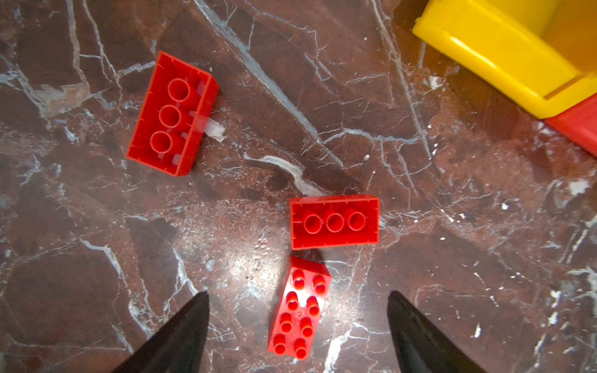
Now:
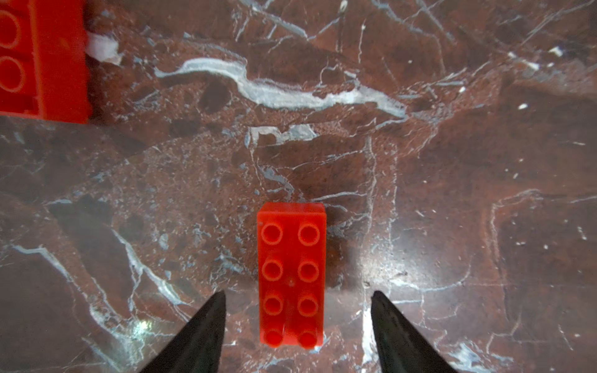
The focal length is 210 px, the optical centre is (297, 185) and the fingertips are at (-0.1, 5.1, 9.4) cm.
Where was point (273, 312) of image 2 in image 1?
[285, 332]
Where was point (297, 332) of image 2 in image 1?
[296, 348]
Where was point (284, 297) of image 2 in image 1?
[295, 324]
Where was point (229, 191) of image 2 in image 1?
[268, 242]
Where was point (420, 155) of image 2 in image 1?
[387, 250]
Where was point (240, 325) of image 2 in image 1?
[246, 336]
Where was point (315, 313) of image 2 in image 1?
[310, 337]
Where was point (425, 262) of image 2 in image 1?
[375, 314]
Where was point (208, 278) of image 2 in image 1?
[234, 297]
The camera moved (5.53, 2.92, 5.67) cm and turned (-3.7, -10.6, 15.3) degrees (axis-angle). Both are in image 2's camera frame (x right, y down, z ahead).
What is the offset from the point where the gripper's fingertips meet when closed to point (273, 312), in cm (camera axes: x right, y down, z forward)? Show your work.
Same point in image 1: (285, 332)
Lens distortion: small
With the camera's turn undone = (285, 332) rotated by (3.7, 10.6, -15.3) degrees = (360, 309)
Parallax in x = 360 - 273 = 87 px
Pixels from centre = 360 - 297 = 63 px
Depth = (focal length × move right - pixels from centre × move ahead) / parallax = (210 × 5.53 - 63 × 5.67) / 87 = (1161.3 - 357.21) / 87 = 804.09 / 87 = 9.2 cm
Right of the camera ≈ -1.1 cm
Down from the camera ≈ 5.2 cm
Offset = (right, down, depth) - fingertips = (-1.1, 5.2, 9.2) - (-0.1, 5.1, 9.4) = (-1.0, 0.1, -0.2) cm
If I closed now, would that point be between the fingertips? yes
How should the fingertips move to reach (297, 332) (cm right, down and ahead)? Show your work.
Same point in image 1: (296, 348)
Lens distortion: small
With the camera's turn undone = (296, 348) rotated by (3.7, 10.6, -15.3) degrees = (375, 322)
Parallax in x = 375 - 297 = 78 px
Pixels from centre = 375 - 297 = 78 px
Depth = (focal length × move right - pixels from centre × move ahead) / parallax = (210 × 5.53 - 78 × 5.67) / 78 = (1161.3 - 442.26) / 78 = 719.04 / 78 = 9.2 cm
Right of the camera ≈ 0.0 cm
Down from the camera ≈ 6.0 cm
Offset = (right, down, depth) - fingertips = (0.0, 6.0, 9.2) - (-0.1, 5.1, 9.4) = (0.1, 0.9, -0.2) cm
If I closed now, would that point be between the fingertips? yes
